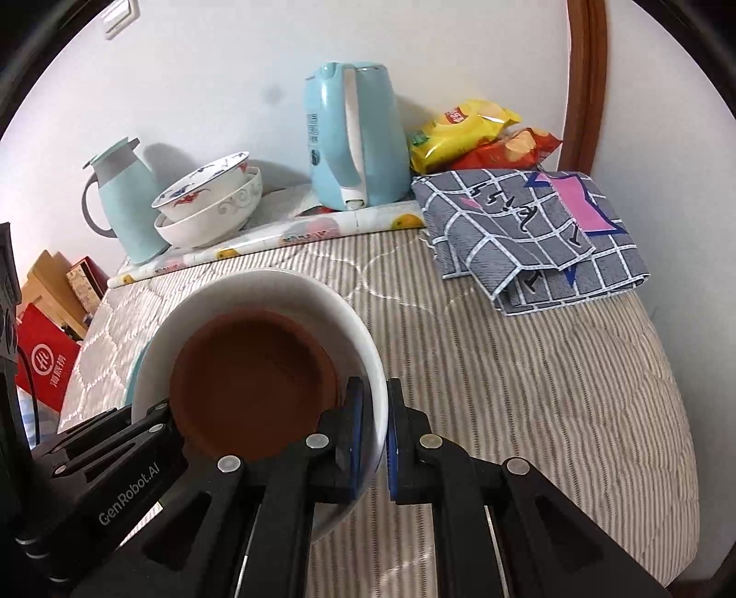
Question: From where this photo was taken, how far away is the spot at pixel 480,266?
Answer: Approximately 22.5 centimetres.

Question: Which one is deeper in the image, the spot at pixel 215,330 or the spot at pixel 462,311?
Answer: The spot at pixel 462,311.

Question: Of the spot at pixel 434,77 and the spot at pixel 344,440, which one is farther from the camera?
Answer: The spot at pixel 434,77.

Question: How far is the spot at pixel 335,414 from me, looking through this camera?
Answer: Approximately 9.2 centimetres.

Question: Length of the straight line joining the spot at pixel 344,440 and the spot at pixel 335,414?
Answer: Approximately 1.6 centimetres.

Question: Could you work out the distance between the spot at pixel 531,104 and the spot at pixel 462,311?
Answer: Approximately 43.9 centimetres.

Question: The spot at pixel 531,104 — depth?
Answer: Approximately 35.0 centimetres.

